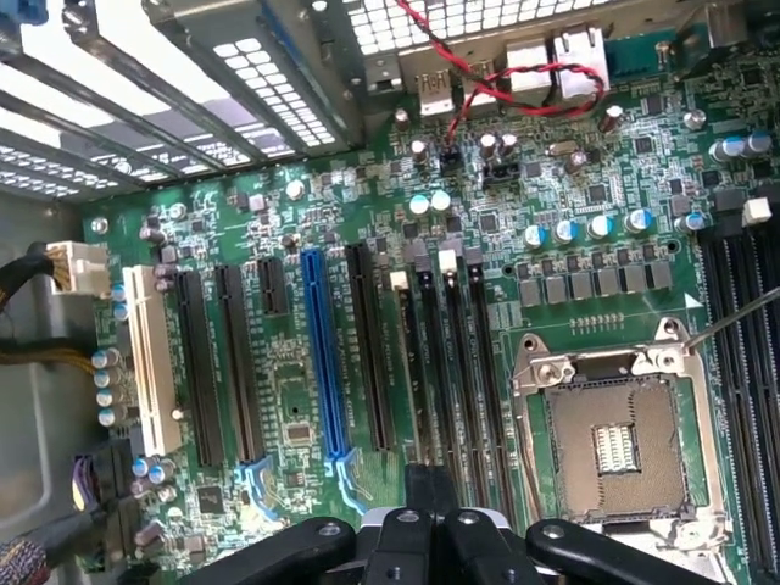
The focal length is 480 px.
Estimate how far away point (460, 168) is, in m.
0.209
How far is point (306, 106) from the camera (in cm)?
16.6
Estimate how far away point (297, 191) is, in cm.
21.8
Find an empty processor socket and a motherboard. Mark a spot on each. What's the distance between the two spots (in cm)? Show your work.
Empty processor socket: at (616, 445), depth ≈ 19.9 cm
Motherboard: at (609, 160), depth ≈ 20.0 cm
Gap across the image ≈ 12.0 cm
Depth gap = 20.0 - 19.9 = 0.1 cm
Total distance = √(gap across the image² + depth gap²) = √(12.0² + 0.1²) = 12.0 cm
